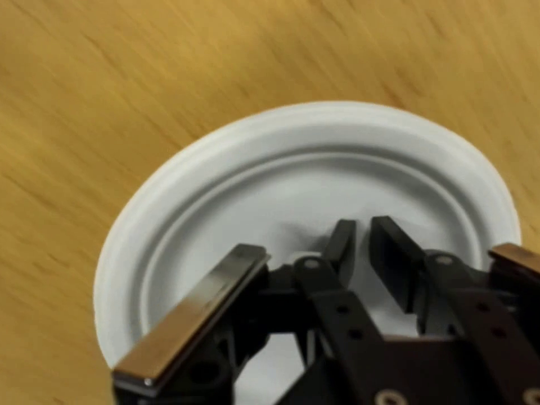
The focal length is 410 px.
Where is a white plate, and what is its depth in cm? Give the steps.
Position in the image: (313, 163)
Edge pixels: (103, 245), (512, 202)
Span in the image = sqrt((512 - 103)**2 + (245 - 202)**2) = 411 px
Real span ~ 15.3 cm
Depth = focal length * real span / span in the image = 410 * 15.3 / 411 = 15.3 cm
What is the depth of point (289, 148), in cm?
13.8
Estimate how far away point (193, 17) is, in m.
0.126
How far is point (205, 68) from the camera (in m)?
0.133
